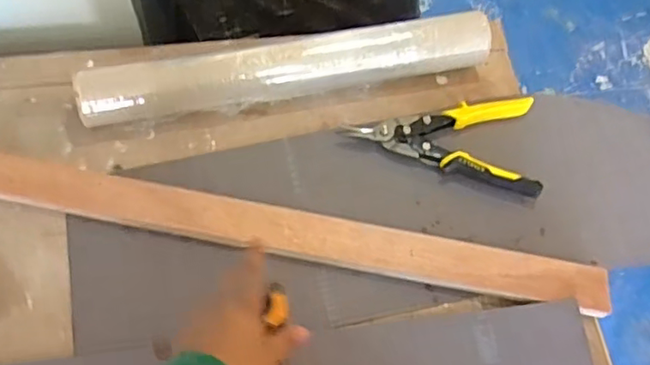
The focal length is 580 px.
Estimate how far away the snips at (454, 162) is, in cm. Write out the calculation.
Opposite edges: (342, 130), (529, 111)
Physical span ≈ 23.0 cm
Span in pixels = sqrt((529 - 342)^2 + (130 - 111)^2) = 188 px
Distance from the camera = focal length * physical span / span in pixels = 580 * 23.0 / 188 = 71.0 cm
